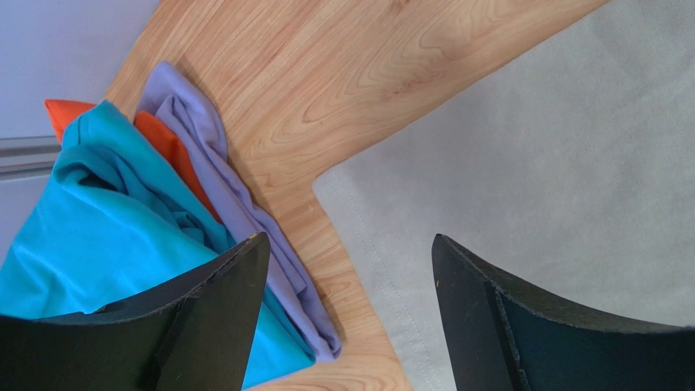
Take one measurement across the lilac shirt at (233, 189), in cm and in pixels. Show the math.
Actual size ≈ 23.4 cm
Endpoints: (151, 74), (336, 333)
Apparent size = √((336 − 151)² + (333 − 74)²) = 318 px
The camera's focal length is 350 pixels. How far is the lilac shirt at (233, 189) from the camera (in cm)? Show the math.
Depth = focal length × actual size / apparent size = 350 × 23.4 / 318 = 25.8 cm
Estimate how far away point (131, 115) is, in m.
0.325
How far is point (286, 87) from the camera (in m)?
0.229
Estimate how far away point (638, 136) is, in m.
0.143
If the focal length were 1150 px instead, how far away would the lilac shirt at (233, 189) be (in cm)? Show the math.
Depth = focal length × actual size / apparent size = 1150 × 23.4 / 318 = 84.6 cm
